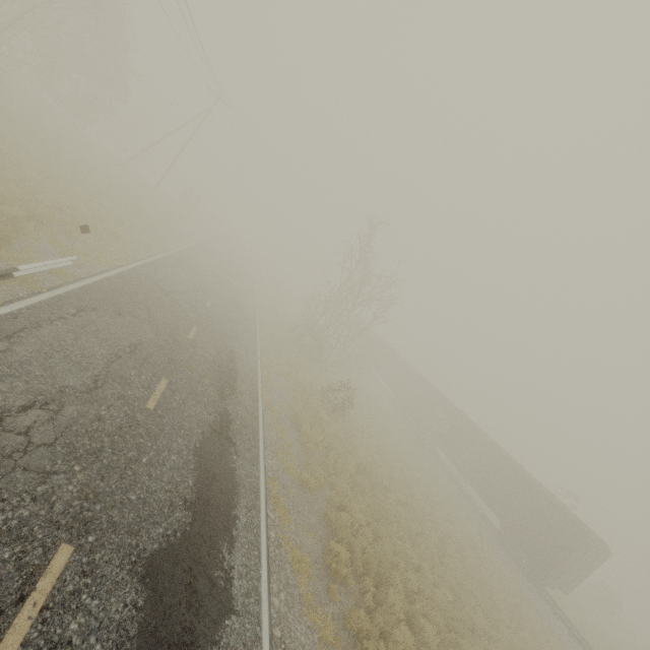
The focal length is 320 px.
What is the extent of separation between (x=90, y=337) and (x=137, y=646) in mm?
6706

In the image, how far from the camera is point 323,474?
11.9 meters

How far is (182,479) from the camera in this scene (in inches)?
269

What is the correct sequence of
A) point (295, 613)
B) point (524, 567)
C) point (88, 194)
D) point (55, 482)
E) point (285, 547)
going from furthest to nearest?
point (524, 567), point (88, 194), point (285, 547), point (295, 613), point (55, 482)

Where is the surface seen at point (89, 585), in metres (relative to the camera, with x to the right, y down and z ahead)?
(-3.11, 3.44, 4.29)

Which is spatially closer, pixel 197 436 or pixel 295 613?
pixel 295 613

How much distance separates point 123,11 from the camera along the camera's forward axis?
85.7 feet

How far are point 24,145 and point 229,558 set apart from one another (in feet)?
74.4

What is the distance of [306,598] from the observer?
7074 millimetres

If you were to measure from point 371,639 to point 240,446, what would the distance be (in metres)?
5.32

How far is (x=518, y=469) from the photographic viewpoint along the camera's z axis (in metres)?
24.1

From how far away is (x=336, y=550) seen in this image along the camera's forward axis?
8414 mm

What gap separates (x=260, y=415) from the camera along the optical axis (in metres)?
12.1

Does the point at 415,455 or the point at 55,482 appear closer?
the point at 55,482

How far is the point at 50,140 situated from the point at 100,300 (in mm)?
18079

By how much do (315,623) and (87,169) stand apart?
91.6ft

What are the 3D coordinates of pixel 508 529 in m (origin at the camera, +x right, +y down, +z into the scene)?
(12.53, 13.99, 22.22)

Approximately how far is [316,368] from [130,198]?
18.1 m

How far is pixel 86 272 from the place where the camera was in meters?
11.3

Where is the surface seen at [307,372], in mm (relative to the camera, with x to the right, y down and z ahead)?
(-1239, 3292, 22656)

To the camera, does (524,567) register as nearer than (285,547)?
No

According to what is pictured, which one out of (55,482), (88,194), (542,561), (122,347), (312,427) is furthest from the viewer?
(542,561)

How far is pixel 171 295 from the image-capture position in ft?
48.6
